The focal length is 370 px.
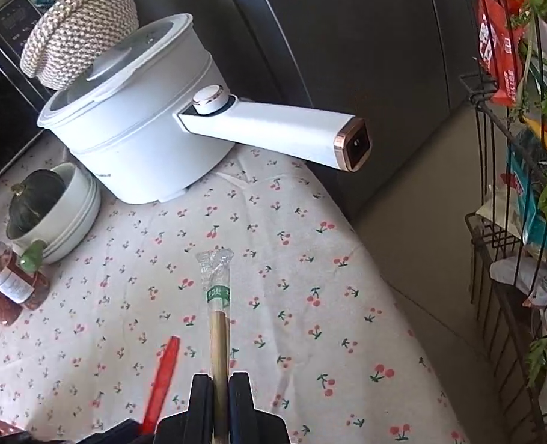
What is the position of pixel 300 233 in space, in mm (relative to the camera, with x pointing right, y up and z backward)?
(26, -11, -355)

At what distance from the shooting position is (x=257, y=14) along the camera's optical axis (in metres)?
0.447

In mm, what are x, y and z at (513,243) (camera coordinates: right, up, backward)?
(274, -10, -358)

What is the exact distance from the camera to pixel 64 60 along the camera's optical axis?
35.0cm

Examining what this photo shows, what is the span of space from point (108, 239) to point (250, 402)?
433mm

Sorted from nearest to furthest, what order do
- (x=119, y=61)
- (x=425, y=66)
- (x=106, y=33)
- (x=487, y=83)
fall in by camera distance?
(x=487, y=83), (x=106, y=33), (x=119, y=61), (x=425, y=66)

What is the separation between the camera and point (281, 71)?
517 mm

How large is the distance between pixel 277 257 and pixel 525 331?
0.864 feet

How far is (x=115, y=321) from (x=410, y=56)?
2.174 feet

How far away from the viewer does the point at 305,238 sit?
0.349 m

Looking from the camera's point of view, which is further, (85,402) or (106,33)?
(106,33)

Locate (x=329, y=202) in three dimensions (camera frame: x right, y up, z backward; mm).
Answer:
(57, 20, -378)

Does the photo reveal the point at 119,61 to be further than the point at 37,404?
Yes

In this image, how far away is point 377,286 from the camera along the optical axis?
0.289 meters

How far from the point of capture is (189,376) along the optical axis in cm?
29.2

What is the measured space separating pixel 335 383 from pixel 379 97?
51.6cm

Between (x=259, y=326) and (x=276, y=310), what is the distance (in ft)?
0.065

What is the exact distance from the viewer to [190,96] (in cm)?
39.3

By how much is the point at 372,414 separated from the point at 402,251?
46.4 centimetres

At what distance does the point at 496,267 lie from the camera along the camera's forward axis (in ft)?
1.109

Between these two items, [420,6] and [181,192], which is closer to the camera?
[181,192]

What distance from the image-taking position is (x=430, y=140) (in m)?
0.800

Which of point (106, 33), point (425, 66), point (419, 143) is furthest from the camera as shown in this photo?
point (419, 143)
